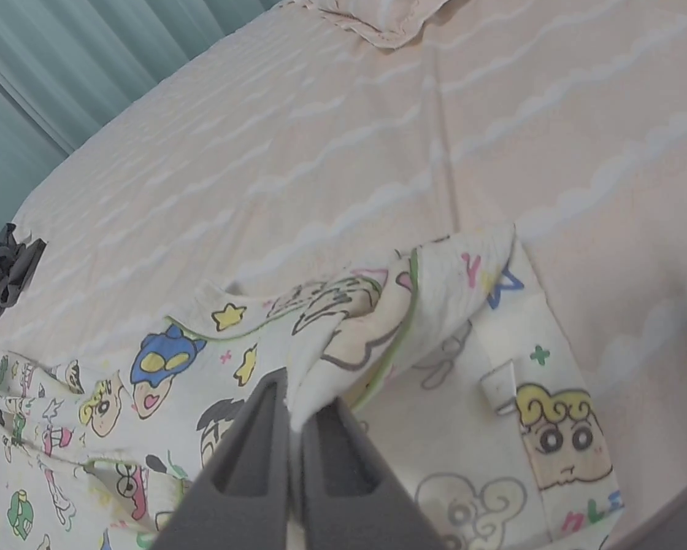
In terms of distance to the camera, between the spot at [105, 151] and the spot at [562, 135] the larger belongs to the spot at [105, 151].
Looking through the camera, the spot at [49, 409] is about 19.9 cm away.
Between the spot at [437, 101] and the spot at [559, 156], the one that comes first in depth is the spot at [559, 156].
